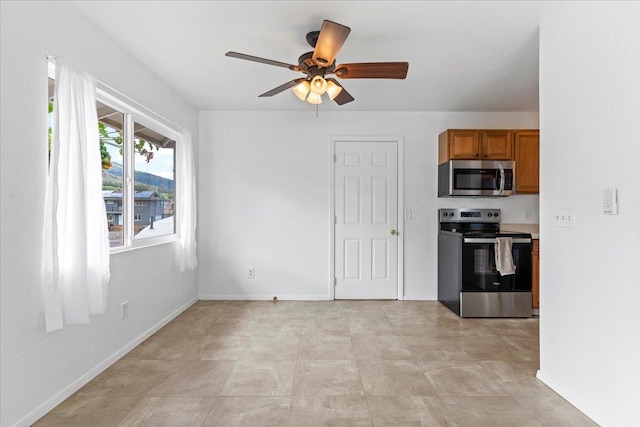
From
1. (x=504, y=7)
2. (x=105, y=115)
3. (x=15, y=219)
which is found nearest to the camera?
(x=15, y=219)

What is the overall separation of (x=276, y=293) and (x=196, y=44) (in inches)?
120

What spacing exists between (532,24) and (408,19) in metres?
0.86

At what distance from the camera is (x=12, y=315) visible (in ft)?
6.22

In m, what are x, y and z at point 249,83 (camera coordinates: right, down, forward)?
(-0.70, -1.30, 3.78)

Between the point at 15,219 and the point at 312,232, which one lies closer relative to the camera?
the point at 15,219

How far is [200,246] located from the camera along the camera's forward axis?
485 centimetres

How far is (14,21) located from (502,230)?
494cm

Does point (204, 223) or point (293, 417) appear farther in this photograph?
point (204, 223)

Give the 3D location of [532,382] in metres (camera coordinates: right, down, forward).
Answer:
(1.42, 1.13, 2.54)

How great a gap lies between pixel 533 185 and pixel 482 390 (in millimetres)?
2972

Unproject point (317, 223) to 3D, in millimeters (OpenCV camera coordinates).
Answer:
(-32, 128, 4852)

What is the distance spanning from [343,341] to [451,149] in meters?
2.58

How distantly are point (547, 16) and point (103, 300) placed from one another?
3416 mm

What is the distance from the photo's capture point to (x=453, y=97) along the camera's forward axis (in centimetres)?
422

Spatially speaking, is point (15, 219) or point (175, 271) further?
point (175, 271)

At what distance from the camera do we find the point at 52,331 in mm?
2160

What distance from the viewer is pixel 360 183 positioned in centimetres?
487

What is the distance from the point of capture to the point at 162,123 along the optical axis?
3766 mm

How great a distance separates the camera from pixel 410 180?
485cm

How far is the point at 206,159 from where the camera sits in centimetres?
488

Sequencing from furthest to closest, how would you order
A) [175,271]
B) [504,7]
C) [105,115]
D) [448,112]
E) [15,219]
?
1. [448,112]
2. [175,271]
3. [105,115]
4. [504,7]
5. [15,219]

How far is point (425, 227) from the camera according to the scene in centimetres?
484
